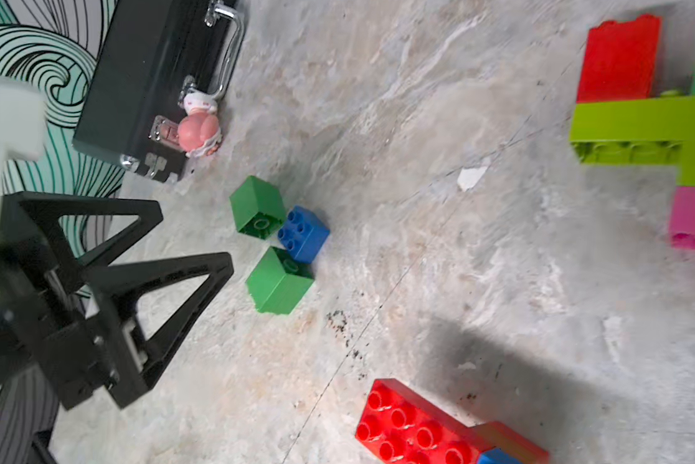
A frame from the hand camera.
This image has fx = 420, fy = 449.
<question>Could you tell me whether the dark green lego brick near (279, 280) would fit into a gap 20 mm wide?
[1] No
[2] Yes</question>
<answer>1</answer>
<question>For this image, determine the depth of the dark green lego brick near (279, 280).
[1] 323 mm
[2] 183 mm</question>
<answer>1</answer>
<question>Can you tell how far the small blue brick near (304, 233) is from the camera?
[1] 196 mm
[2] 335 mm</question>
<answer>2</answer>
